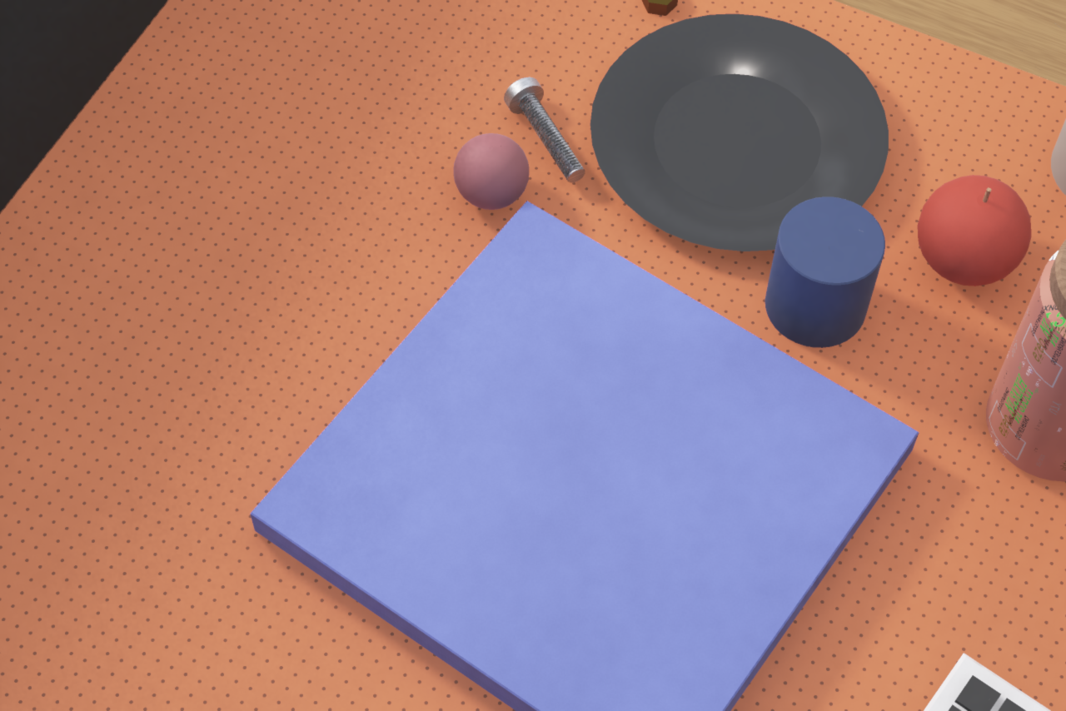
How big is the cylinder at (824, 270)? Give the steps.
True size ≈ 8.3 cm
Endpoints: (809, 346), (840, 198)
Apparent size = sqrt((840 - 809)^2 + (346 - 198)^2) = 151 px
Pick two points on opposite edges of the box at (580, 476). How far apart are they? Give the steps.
True size ≈ 25.2 cm
Endpoints: (395, 349), (791, 622)
Apparent size = sqrt((791 - 395)^2 + (622 - 349)^2) = 481 px
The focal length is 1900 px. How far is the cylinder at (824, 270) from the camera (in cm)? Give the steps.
Distance = focal length * true size / apparent size = 1900 * 8.3 / 151 = 104.4 cm
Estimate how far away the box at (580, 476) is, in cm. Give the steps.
Distance = focal length * true size / apparent size = 1900 * 25.2 / 481 = 99.5 cm
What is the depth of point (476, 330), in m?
1.012
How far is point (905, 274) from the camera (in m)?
1.059
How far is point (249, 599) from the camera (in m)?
0.955
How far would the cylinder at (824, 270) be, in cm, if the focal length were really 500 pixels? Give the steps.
Distance = focal length * true size / apparent size = 500 * 8.3 / 151 = 27.5 cm
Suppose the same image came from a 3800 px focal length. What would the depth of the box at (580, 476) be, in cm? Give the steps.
Distance = focal length * true size / apparent size = 3800 * 25.2 / 481 = 199.1 cm
